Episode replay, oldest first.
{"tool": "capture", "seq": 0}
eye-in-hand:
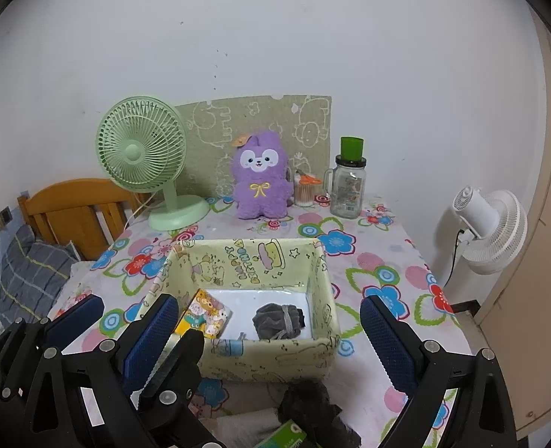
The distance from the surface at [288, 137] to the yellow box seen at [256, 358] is 53.7 centimetres.
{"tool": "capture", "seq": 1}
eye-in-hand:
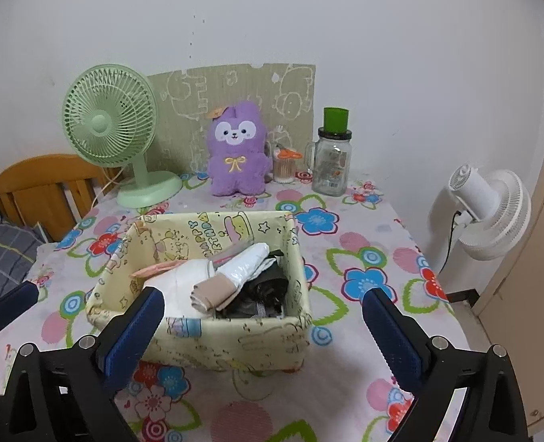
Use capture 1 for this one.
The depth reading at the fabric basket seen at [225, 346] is 17.6 centimetres.
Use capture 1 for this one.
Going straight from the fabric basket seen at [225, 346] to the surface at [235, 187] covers 38.4 centimetres.
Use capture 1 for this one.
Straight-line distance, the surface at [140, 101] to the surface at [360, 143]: 52.9 centimetres.
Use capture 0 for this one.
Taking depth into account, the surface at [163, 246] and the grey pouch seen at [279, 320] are 33.2 centimetres apart.
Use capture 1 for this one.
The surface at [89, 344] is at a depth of 6.0 centimetres.
